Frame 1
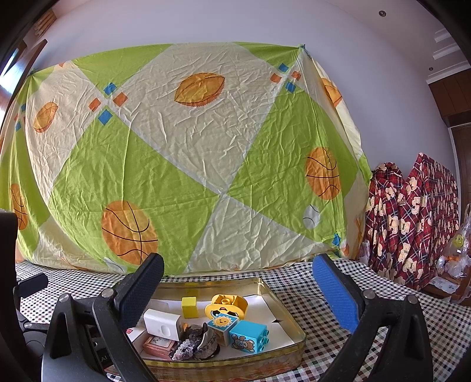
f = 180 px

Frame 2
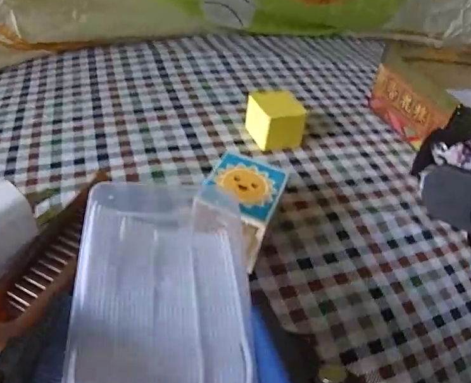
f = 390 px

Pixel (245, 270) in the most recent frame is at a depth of 122mm.
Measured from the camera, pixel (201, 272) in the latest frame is 116mm away.
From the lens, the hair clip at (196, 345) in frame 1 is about 155mm away.
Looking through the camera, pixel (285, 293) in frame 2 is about 163mm away.
